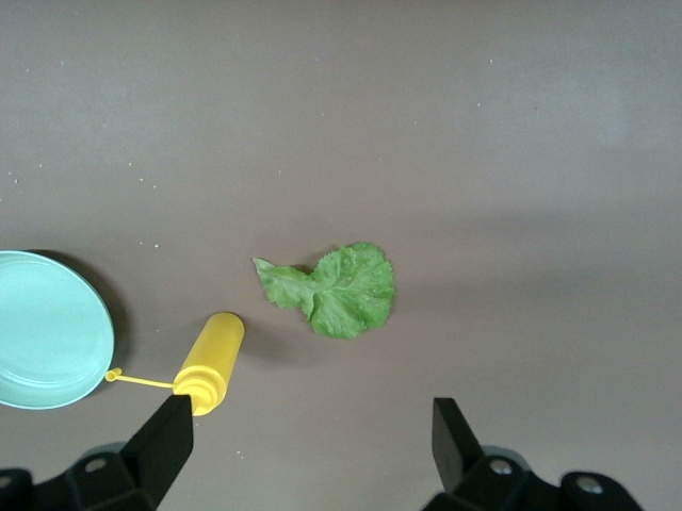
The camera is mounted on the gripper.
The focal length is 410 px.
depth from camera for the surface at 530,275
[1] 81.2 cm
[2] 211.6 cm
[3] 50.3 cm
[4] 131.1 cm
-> 3
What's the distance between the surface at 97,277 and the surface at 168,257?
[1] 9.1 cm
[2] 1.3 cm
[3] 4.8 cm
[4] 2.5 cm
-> 1
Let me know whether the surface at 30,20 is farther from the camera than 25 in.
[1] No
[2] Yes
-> 1
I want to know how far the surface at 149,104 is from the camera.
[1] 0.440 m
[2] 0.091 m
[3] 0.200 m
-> 1
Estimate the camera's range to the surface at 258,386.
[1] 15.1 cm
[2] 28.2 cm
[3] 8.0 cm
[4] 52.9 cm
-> 4
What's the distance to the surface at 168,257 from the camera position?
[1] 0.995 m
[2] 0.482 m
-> 2
